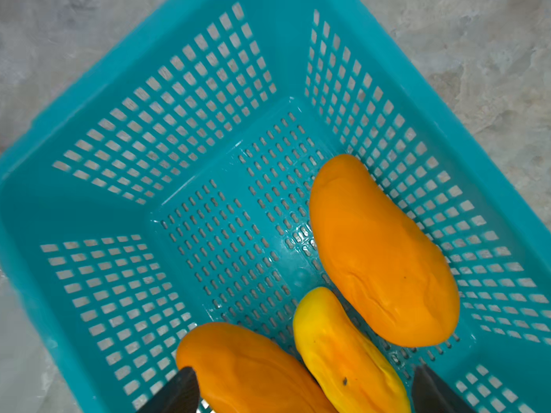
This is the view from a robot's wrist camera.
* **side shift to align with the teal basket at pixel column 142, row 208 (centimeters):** left 16.5
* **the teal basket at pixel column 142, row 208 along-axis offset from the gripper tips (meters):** 0.174
